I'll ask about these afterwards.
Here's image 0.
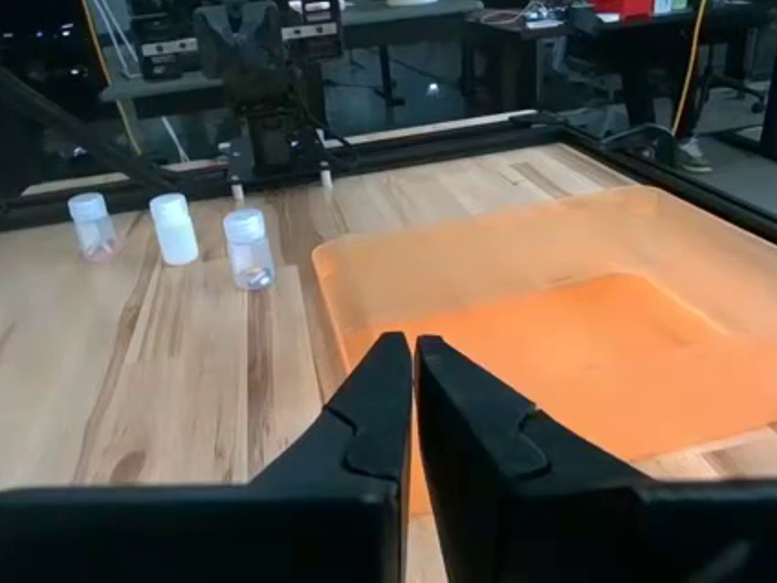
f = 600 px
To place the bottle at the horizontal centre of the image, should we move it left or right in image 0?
Right

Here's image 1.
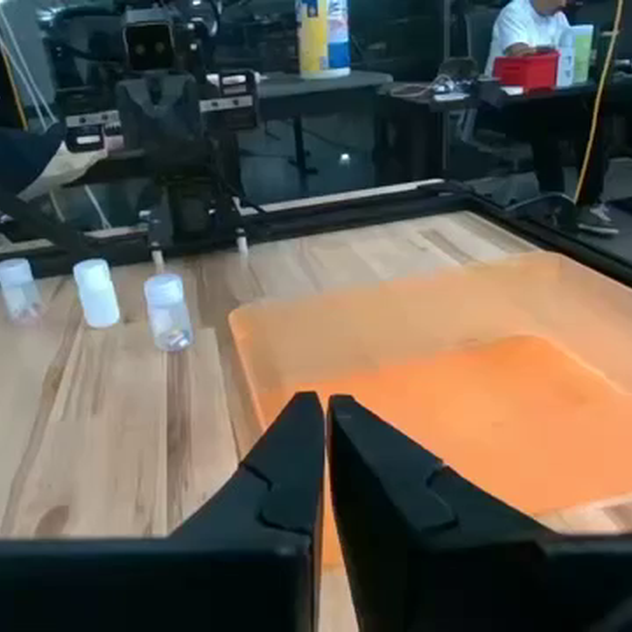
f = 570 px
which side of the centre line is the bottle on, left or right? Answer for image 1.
Left

